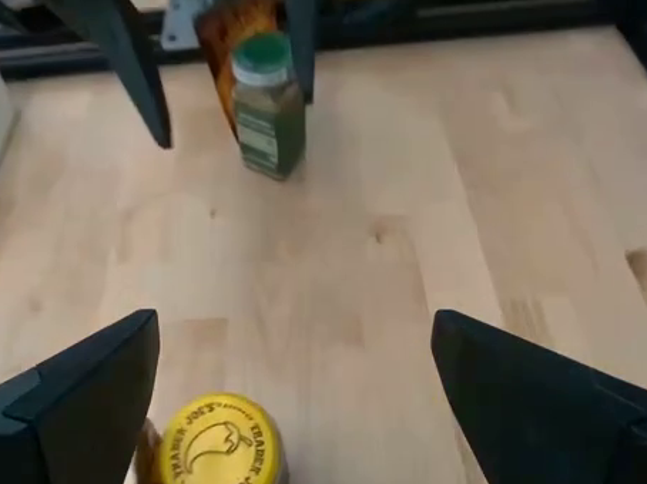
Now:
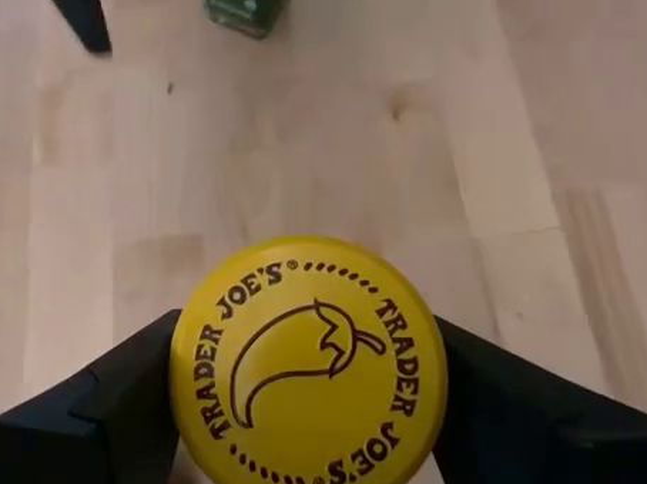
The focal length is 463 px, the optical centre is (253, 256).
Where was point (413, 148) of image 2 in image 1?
[391, 263]
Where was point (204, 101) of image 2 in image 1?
[237, 223]
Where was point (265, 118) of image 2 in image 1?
[281, 237]
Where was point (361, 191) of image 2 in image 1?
[349, 293]
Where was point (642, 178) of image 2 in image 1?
[571, 293]
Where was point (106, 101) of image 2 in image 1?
[166, 220]
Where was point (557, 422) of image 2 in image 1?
on the gripper
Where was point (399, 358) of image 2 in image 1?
moved
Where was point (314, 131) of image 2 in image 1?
[316, 248]
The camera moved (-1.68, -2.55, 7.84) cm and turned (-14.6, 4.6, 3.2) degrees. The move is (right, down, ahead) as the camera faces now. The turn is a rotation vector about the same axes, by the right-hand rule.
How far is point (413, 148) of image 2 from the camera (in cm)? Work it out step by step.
In image 1: (391, 263)
Lens distortion: small
With the camera's turn undone = (391, 263) rotated by (14.6, -4.6, -3.2) degrees = (352, 137)
Shift in x = 352 − 413 = -61 px
Pixels from centre = 352 − 253 = 99 px
Depth = (focal length × move right − pixels from centre × move ahead) ÷ shift = (463 × (-1.68) − 99 × 7.84) ÷ (-61) = (-777.84 − 776.16) ÷ (-61) = -1554 ÷ (-61) = 25.5 cm
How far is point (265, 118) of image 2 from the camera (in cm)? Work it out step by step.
In image 1: (281, 237)
Lens distortion: small
With the camera's turn undone = (281, 237) rotated by (14.6, -4.6, -3.2) degrees = (239, 114)
Shift in x = 239 − 265 = -26 px
Pixels from centre = 239 − 253 = -14 px
Depth = (focal length × move right − pixels from centre × move ahead) ÷ shift = (463 × (-1.68) − (-14) × 7.84) ÷ (-26) = (-777.84 − (-109.76)) ÷ (-26) = -668.08 ÷ (-26) = 25.7 cm
